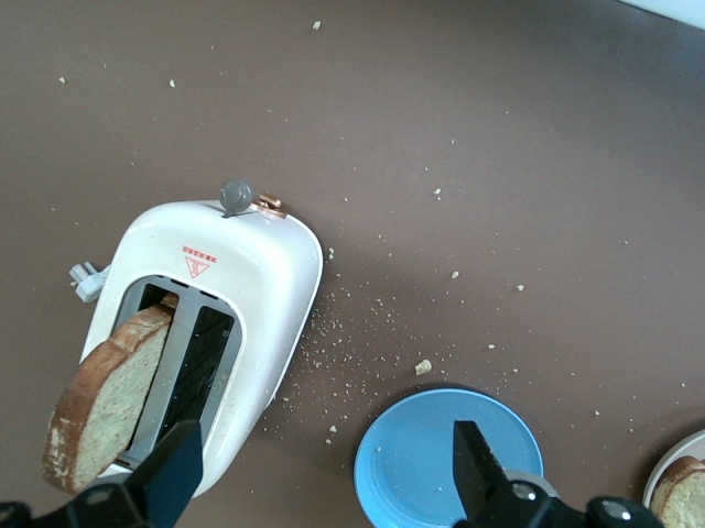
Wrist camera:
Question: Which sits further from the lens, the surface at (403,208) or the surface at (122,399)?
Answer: the surface at (403,208)

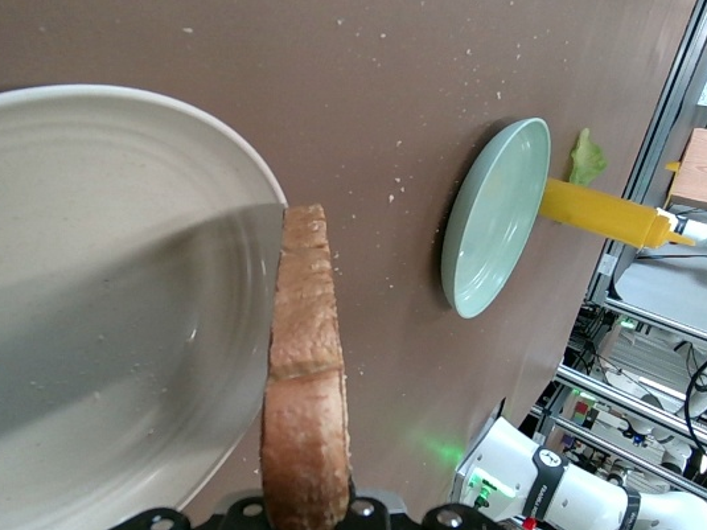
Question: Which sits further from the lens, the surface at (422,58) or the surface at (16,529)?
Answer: the surface at (422,58)

